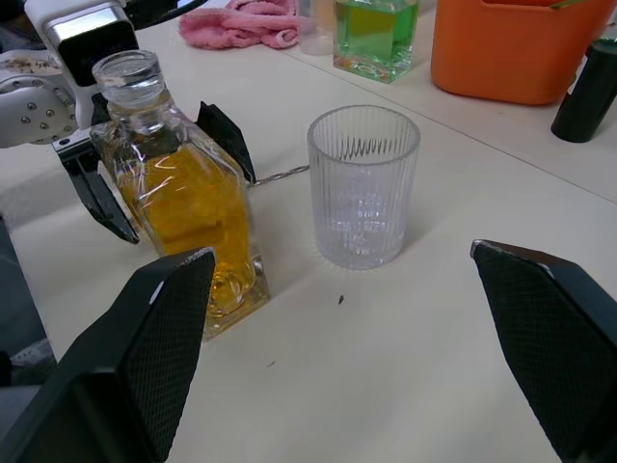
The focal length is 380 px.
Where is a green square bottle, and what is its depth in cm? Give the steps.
Location: (376, 29)
Edge pixels: (334, 39), (411, 41)
Apparent size = √((411 - 334)² + (41 - 39)²) = 77 px
Actual size ≈ 9.5 cm
Depth = focal length · actual size / apparent size = 380 · 9.5 / 77 = 46.9 cm
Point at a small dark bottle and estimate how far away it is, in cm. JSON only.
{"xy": [583, 108], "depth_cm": 33.5}
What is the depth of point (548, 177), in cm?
32.7
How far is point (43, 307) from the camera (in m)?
0.26
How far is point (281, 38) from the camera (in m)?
0.55
